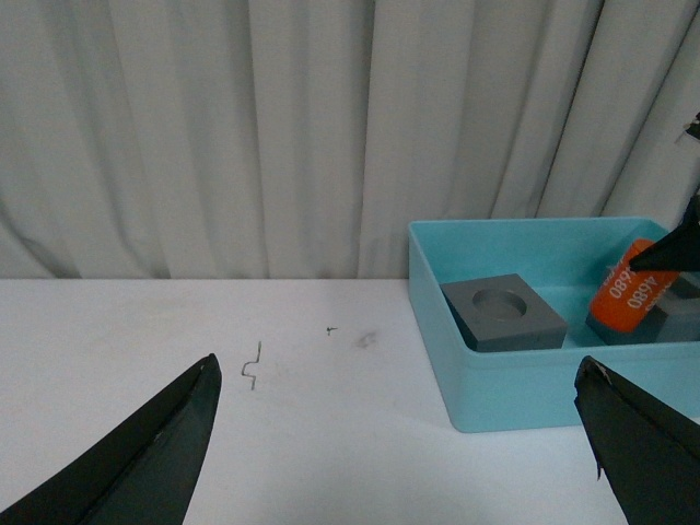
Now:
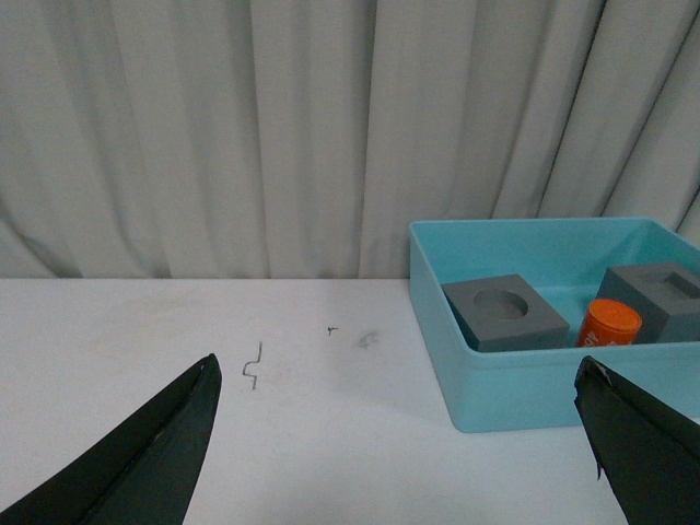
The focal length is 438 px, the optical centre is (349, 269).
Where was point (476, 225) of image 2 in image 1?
[475, 225]
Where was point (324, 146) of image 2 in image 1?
[322, 146]
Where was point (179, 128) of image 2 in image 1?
[178, 128]
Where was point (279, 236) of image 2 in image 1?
[278, 236]
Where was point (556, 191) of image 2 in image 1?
[555, 191]
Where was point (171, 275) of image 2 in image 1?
[170, 275]
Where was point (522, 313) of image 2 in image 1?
[520, 313]
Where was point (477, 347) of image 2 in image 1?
[475, 347]
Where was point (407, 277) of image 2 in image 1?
[406, 277]
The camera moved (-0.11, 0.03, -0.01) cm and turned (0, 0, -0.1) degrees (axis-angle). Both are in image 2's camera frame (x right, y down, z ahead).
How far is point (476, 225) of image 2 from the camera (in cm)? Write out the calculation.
In image 1: (475, 225)
Lens distortion: small
Without the rotation = (475, 225) rotated by (0, 0, 0.1) degrees = (475, 225)
Parallax in x = 475 - 476 = -1 px, too small to triangulate
Depth by eye ≈ 53.0 cm
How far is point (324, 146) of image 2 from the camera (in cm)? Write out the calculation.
In image 1: (322, 146)
Lens distortion: small
Without the rotation = (322, 146) rotated by (0, 0, 0.1) degrees = (322, 146)
Parallax in x = 322 - 324 = -2 px, too small to triangulate
Depth by eye ≈ 48.8 cm
